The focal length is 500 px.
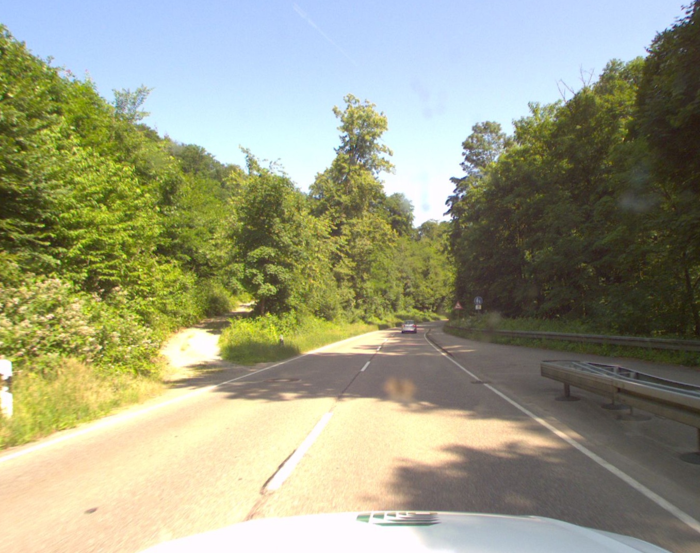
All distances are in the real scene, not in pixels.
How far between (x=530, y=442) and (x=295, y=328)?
29.7 meters

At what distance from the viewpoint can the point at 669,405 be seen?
5175mm

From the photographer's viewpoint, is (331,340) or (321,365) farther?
(331,340)

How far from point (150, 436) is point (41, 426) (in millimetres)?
1668

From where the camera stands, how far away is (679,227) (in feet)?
44.2

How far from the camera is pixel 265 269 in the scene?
92.0ft

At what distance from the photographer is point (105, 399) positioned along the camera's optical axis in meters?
10.3

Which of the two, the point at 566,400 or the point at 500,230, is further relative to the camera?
the point at 500,230

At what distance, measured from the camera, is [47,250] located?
1478 centimetres

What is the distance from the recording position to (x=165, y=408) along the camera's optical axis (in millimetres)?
9574

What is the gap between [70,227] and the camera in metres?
16.4

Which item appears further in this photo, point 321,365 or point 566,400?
point 321,365

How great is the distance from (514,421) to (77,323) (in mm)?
10080

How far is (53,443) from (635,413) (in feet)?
27.3

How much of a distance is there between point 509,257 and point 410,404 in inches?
1335

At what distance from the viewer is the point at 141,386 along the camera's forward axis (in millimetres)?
13070

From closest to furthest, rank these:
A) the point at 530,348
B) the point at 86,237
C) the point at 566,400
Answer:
the point at 566,400
the point at 86,237
the point at 530,348

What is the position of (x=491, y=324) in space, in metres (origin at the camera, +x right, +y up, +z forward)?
(9.56, -3.22, 32.69)

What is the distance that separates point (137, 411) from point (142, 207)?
11722 mm

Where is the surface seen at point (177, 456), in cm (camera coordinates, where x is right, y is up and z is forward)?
(-201, -211, 593)

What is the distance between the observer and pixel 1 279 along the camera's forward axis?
483 inches

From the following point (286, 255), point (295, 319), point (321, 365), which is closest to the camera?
point (321, 365)

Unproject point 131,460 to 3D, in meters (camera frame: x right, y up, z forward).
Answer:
(-2.52, -2.13, 5.89)
